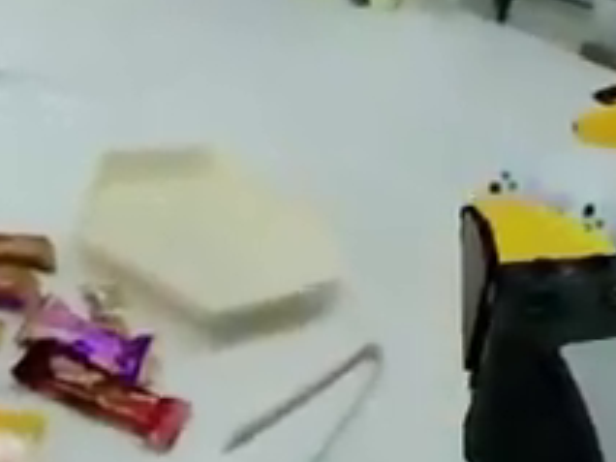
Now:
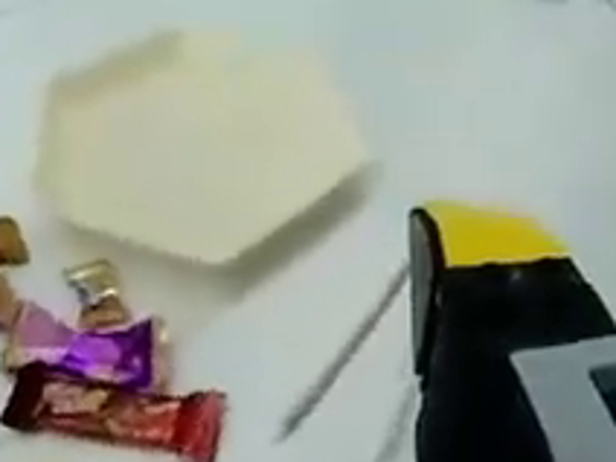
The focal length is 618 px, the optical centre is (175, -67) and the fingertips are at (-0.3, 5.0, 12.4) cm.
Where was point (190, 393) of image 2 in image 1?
[166, 396]
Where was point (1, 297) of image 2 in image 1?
[30, 287]
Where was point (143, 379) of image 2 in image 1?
[132, 376]
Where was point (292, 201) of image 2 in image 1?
[279, 287]
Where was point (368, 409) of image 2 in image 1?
[291, 451]
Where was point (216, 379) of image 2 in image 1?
[187, 394]
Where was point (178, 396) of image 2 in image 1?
[157, 395]
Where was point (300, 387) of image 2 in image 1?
[253, 416]
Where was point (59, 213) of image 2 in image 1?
[88, 246]
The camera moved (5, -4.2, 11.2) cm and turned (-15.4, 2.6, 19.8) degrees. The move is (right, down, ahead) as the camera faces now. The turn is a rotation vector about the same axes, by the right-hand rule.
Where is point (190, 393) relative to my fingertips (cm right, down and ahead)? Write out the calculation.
In image 1: (166, 396)
Lens distortion: noticeable, but triangulation still works here
With the camera's turn undone = (166, 396) rotated by (15.4, -2.6, -19.8) degrees = (251, 162)
Parallax in y = 162 - 393 = -231 px
Pixels from centre = 162 - (-67) = 229 px
Depth = (focal length · move down - pixels from centre · move ahead) / parallax = (618 · (-4.2) - 229 · 11.2) / (-231) = (-2595.6 - 2564.8) / (-231) = -5160.4 / (-231) = 22.3 cm
Right of the camera ≈ 0.7 cm
Down from the camera ≈ 20.9 cm
Offset = (right, down, depth) - fingertips = (0.7, 20.9, 22.3) - (-0.3, 5.0, 12.4) = (1.0, 15.9, 9.9) cm
If I closed now, would that point be between the fingertips? no
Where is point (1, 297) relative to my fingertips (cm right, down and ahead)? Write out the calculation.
In image 1: (30, 287)
Lens distortion: noticeable, but triangulation still works here
With the camera's turn undone = (30, 287) rotated by (15.4, -2.6, -19.8) degrees = (107, 125)
Parallax in y = 125 - 297 = -172 px
Pixels from centre = 125 - (-67) = 192 px
Depth = (focal length · move down - pixels from centre · move ahead) / parallax = (618 · (-4.2) - 192 · 11.2) / (-172) = (-2595.6 - 2150.4) / (-172) = -4746 / (-172) = 27.6 cm
Right of the camera ≈ -9.2 cm
Down from the camera ≈ 19.3 cm
Offset = (right, down, depth) - fingertips = (-9.2, 19.3, 27.6) - (-0.3, 5.0, 12.4) = (-8.9, 14.3, 15.2) cm
If I closed now, would that point be between the fingertips? no
